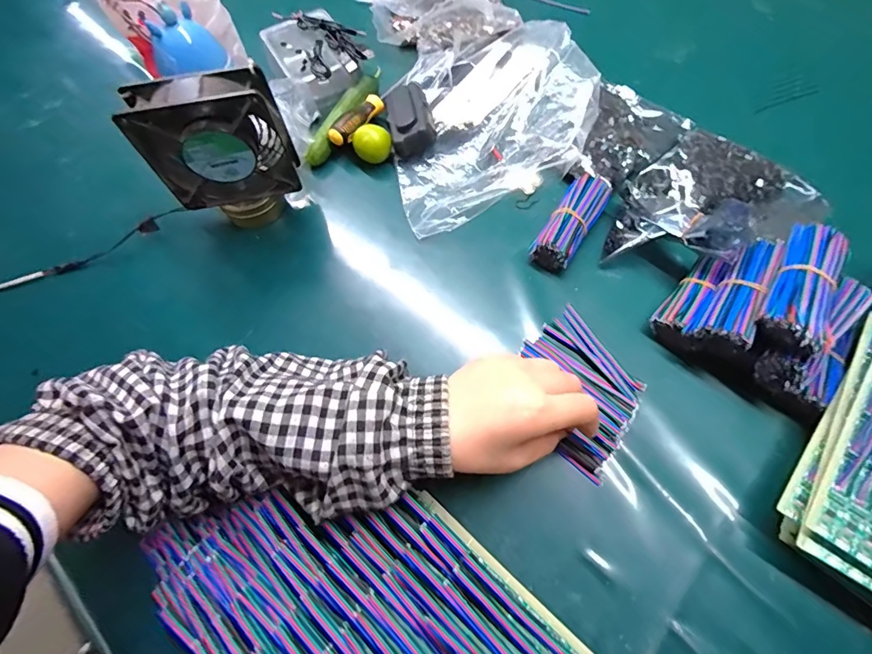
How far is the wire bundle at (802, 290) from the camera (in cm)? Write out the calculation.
Edges: (821, 224), (784, 353)
Actual size ≈ 10.2 cm
Apparent size = √((821 - 784)² + (353 - 224)²) = 134 px
Focal length ≈ 440 px
Depth = focal length × actual size / apparent size = 440 × 10.2 / 134 = 33.5 cm
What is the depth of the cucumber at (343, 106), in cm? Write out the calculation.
Edges: (378, 69), (306, 164)
Actual size ≈ 14.4 cm
Apparent size = √((378 - 306)² + (164 - 69)²) = 119 px
Depth = focal length × actual size / apparent size = 440 × 14.4 / 119 = 53.2 cm
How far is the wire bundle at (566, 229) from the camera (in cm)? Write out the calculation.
Edges: (601, 177), (541, 269)
Actual size ≈ 10.9 cm
Apparent size = √((601 - 541)² + (269 - 177)²) = 110 px
Depth = focal length × actual size / apparent size = 440 × 10.9 / 110 = 43.6 cm
